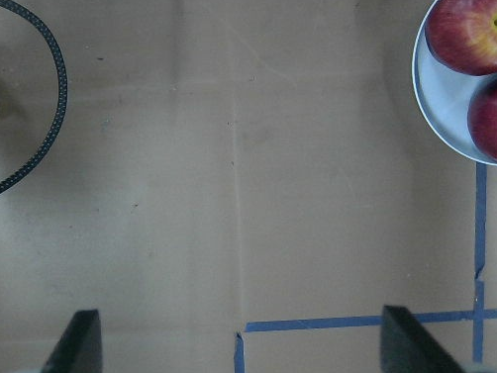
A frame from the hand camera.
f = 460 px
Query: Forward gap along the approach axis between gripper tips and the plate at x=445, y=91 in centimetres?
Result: Around 26.8 centimetres to go.
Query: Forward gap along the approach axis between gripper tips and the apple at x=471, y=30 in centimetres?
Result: Around 20.7 centimetres to go.
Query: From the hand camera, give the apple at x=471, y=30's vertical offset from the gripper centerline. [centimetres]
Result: I'd say 13.0 centimetres up.
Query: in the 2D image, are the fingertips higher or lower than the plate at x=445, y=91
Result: The fingertips are lower in the 2D image.
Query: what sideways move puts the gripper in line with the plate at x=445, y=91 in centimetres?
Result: Approximately 20.6 centimetres to the right.
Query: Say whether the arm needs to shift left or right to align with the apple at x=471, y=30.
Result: From what I can see, right.
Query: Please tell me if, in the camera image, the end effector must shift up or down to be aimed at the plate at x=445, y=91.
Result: The answer is up.
